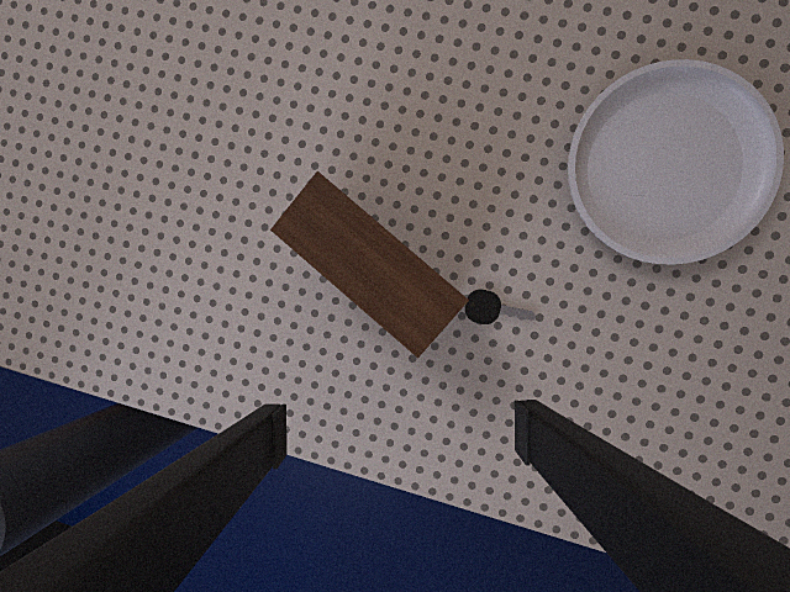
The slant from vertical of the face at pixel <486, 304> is 90 deg.
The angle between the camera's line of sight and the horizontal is 84 deg.
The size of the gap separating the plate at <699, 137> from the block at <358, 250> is 104 millimetres.
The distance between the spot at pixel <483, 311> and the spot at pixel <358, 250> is 116 millimetres.
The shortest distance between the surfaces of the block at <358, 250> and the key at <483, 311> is 7 millimetres.
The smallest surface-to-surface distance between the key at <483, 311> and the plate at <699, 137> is 70 millimetres.
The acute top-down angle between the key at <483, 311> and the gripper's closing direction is 13 deg.
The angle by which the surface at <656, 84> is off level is 25 deg.
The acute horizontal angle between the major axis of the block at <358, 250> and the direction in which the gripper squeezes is 42 deg.
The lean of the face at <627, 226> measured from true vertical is 89 deg.
